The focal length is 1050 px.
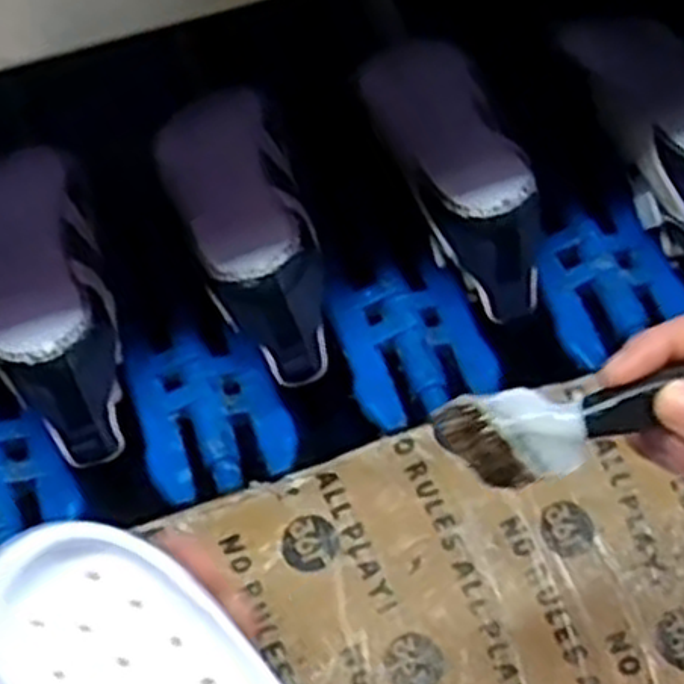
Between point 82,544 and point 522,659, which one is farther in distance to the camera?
point 522,659

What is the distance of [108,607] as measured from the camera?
1.416ft

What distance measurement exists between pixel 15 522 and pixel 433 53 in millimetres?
420

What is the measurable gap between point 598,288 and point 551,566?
22.0cm

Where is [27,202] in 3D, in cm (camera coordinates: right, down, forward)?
(-19.6, -8.5, 70.0)

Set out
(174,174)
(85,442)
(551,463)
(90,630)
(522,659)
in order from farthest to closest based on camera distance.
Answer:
(174,174), (85,442), (522,659), (90,630), (551,463)

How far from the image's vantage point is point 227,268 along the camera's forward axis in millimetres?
621

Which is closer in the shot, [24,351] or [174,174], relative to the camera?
[24,351]

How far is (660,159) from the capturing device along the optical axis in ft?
2.184

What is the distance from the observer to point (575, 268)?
726 mm

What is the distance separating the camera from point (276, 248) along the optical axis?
0.620 m

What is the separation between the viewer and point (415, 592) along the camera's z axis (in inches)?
22.82

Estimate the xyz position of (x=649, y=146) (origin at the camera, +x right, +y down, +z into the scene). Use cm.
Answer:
(19.8, -12.5, 67.9)

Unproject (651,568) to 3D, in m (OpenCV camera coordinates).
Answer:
(0.176, 0.128, 0.576)

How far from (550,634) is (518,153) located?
291 mm

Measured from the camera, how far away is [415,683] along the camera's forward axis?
55.5cm

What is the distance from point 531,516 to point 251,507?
16.3cm

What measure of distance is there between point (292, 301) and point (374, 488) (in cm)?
12.2

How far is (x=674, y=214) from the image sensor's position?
674 mm

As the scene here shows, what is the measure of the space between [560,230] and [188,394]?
275 millimetres

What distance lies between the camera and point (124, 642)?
425 mm

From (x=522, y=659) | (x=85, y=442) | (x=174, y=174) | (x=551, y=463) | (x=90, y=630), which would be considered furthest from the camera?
(x=174, y=174)

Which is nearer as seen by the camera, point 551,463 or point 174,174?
point 551,463
